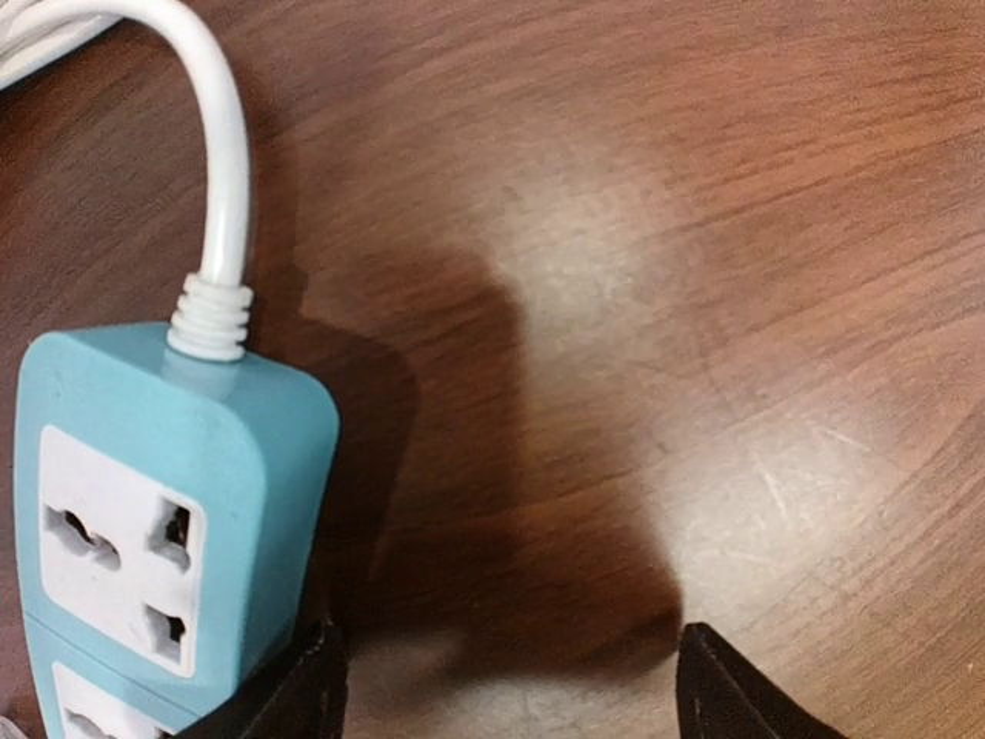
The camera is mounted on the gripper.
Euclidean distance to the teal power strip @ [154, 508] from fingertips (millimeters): 70
